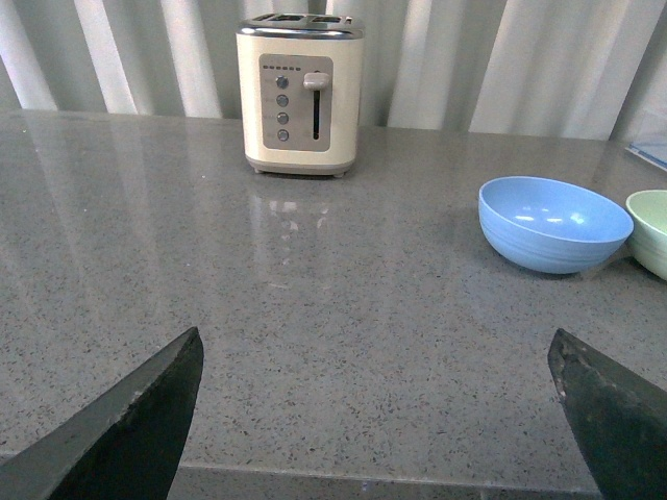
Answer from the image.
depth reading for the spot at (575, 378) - 9.0 cm.
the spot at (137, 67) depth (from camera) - 75.2 cm.
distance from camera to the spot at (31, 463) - 6.0 cm.
